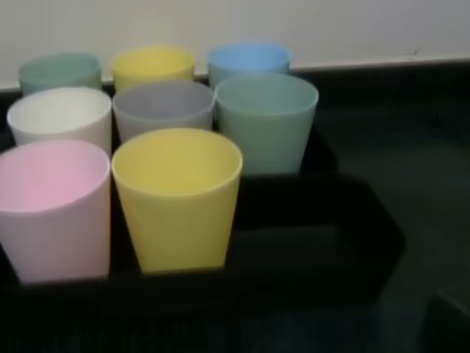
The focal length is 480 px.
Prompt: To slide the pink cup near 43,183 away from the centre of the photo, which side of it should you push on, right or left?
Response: right

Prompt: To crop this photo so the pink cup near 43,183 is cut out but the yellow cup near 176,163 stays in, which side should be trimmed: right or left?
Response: left

